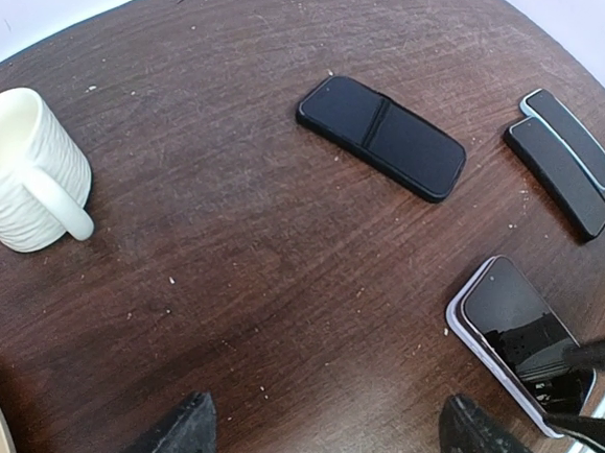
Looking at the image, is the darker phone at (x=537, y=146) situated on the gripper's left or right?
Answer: Right
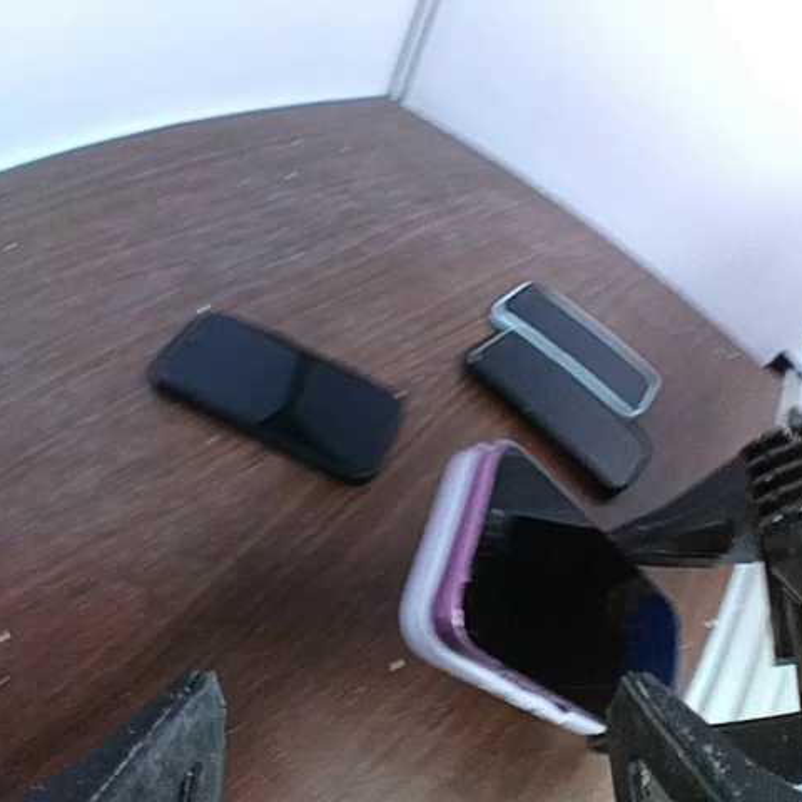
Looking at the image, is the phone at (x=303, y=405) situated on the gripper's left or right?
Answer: Left
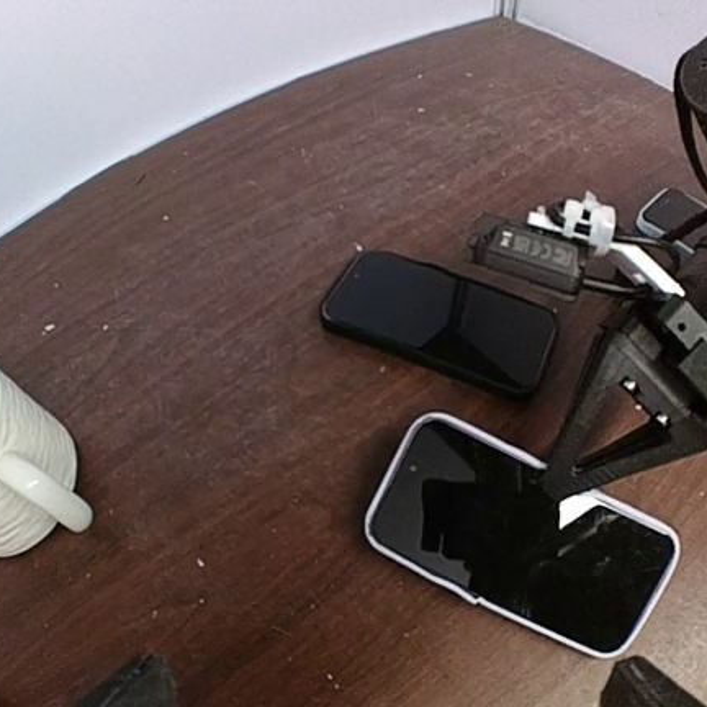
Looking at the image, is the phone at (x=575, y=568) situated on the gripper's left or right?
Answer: Right
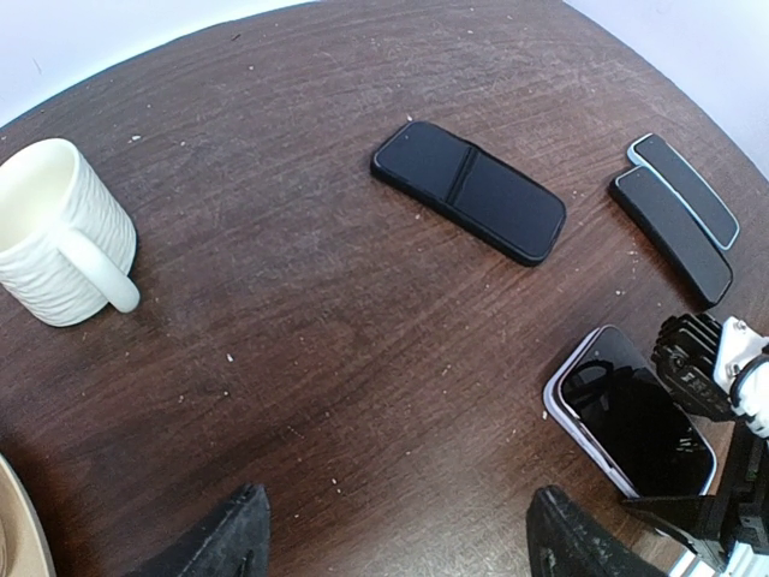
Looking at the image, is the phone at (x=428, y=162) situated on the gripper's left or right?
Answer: Right
